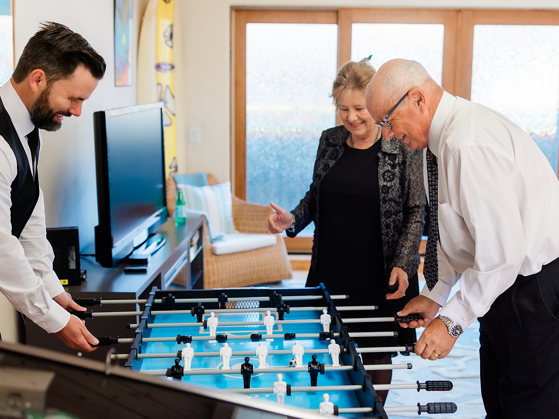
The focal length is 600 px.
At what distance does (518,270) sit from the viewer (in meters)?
1.54

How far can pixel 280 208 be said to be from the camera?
2.45m

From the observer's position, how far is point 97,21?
348 centimetres

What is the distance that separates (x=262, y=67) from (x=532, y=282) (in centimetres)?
410

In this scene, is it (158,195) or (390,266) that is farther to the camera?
(158,195)

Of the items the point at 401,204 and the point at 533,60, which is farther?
the point at 533,60

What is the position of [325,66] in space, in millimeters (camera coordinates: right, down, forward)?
(410, -1271, 5341)

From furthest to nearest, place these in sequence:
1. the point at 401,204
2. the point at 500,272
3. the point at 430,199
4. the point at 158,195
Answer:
the point at 158,195
the point at 401,204
the point at 430,199
the point at 500,272

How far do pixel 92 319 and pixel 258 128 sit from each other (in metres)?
3.33

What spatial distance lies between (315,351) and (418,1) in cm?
420

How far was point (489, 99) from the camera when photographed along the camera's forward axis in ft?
17.5

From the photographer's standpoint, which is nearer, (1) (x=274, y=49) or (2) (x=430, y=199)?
(2) (x=430, y=199)

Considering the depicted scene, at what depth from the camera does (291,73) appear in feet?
17.6

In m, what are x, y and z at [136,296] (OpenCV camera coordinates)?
(-0.57, 0.34, 2.38)

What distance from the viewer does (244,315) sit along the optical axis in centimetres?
196

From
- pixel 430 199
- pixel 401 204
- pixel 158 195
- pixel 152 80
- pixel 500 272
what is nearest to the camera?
pixel 500 272

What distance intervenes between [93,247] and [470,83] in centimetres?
358

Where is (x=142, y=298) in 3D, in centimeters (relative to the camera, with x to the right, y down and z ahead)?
(-57, 37, 252)

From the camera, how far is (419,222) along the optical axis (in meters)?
2.31

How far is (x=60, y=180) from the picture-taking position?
2.89m

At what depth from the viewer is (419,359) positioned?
339 centimetres

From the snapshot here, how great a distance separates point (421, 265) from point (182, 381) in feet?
13.4

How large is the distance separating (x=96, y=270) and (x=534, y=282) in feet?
6.16
